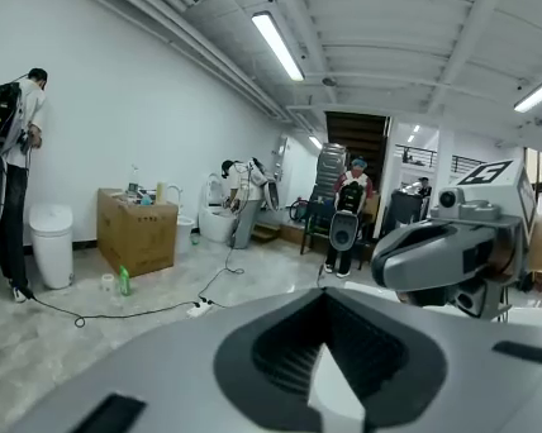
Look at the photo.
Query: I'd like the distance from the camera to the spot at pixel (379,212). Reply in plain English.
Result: The spot at pixel (379,212) lies at roughly 3.05 meters from the camera.
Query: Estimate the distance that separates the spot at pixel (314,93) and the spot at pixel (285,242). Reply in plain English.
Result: Straight-line distance, the spot at pixel (314,93) to the spot at pixel (285,242): 2.87 meters.
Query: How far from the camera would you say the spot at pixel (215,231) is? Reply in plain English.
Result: Measured from the camera, the spot at pixel (215,231) is 3.02 meters away.
